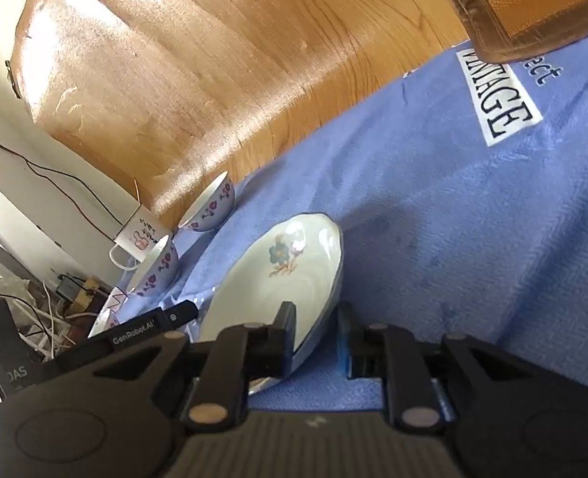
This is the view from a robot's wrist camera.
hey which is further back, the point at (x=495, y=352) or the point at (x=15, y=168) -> The point at (x=15, y=168).
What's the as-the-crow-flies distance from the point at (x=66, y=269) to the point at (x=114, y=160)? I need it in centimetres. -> Roughly 35.2 centimetres.
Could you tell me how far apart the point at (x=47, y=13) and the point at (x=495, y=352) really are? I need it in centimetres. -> Roughly 73.0 centimetres.
